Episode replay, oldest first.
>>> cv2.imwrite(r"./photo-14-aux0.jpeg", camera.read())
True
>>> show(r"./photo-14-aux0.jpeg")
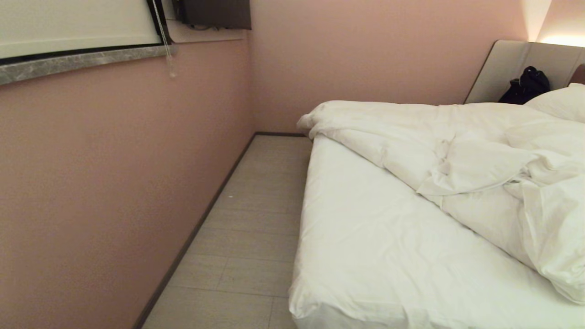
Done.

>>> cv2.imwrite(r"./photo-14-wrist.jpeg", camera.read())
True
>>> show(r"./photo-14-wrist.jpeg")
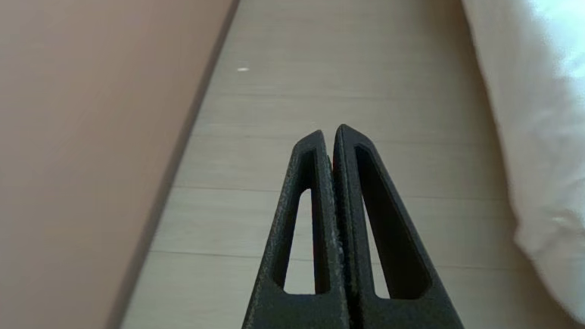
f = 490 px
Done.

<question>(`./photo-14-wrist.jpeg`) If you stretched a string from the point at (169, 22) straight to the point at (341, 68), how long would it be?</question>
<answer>58.2 centimeters</answer>
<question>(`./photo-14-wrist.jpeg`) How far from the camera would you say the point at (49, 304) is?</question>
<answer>75.2 centimeters</answer>
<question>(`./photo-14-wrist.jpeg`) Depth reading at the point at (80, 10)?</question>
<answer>80.4 centimeters</answer>
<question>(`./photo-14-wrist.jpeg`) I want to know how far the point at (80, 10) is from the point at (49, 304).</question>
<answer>47.0 centimeters</answer>
